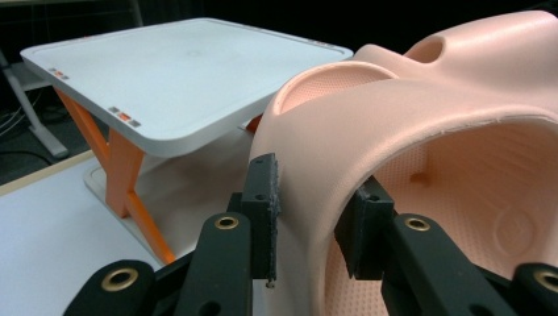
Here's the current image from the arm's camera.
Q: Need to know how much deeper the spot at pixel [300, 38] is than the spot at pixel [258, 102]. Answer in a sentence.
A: The spot at pixel [300, 38] is more remote from the camera than the spot at pixel [258, 102] by 14.1 cm.
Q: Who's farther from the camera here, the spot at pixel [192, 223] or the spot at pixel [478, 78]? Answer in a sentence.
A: Of the spot at pixel [192, 223] and the spot at pixel [478, 78], the more distant from the viewpoint is the spot at pixel [192, 223].
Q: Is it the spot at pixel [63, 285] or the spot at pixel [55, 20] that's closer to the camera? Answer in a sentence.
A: Of the spot at pixel [63, 285] and the spot at pixel [55, 20], the lower depth value goes to the spot at pixel [63, 285].
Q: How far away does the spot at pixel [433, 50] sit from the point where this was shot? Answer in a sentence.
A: In this image, the depth of the spot at pixel [433, 50] is roughly 21.4 cm.
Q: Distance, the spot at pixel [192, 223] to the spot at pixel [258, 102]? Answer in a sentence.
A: The real-world distance between the spot at pixel [192, 223] and the spot at pixel [258, 102] is approximately 18.3 cm.
